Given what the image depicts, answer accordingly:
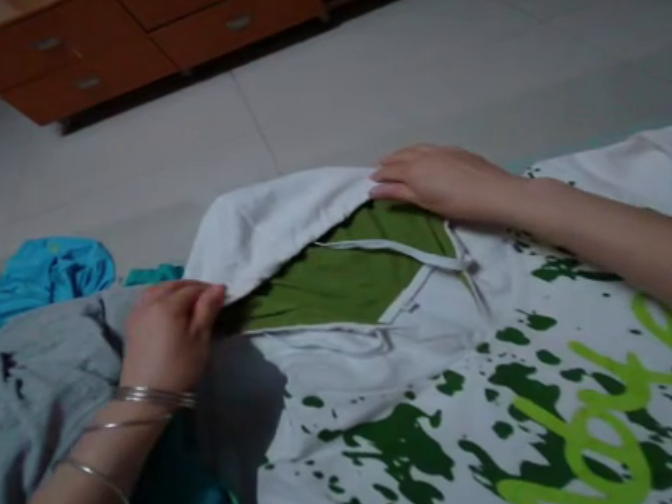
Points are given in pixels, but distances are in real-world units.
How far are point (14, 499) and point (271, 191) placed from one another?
349 millimetres

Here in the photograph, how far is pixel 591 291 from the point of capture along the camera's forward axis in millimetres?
383

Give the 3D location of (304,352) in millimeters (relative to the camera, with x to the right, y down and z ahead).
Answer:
(-25, 97, 400)

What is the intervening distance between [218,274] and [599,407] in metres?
0.309

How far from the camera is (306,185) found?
49.3 cm

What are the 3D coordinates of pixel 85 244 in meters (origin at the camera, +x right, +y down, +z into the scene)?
(-0.283, -0.011, 0.545)

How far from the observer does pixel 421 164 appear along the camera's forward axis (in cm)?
39.3

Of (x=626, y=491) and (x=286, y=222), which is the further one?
(x=286, y=222)

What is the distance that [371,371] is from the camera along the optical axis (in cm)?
38.0

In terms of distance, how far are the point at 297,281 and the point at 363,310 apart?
69 millimetres

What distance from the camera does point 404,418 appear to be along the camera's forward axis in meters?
0.371

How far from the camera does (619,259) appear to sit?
1.000 ft

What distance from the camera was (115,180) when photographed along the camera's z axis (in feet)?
4.567

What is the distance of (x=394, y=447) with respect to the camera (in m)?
0.363

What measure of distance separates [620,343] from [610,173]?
17.7 cm

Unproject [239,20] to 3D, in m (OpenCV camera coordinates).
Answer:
(-0.269, -0.866, 1.269)

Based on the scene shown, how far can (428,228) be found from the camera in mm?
440

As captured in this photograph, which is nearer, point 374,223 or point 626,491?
point 626,491

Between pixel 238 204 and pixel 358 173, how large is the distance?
0.127 metres

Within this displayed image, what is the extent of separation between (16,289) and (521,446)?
0.510 meters
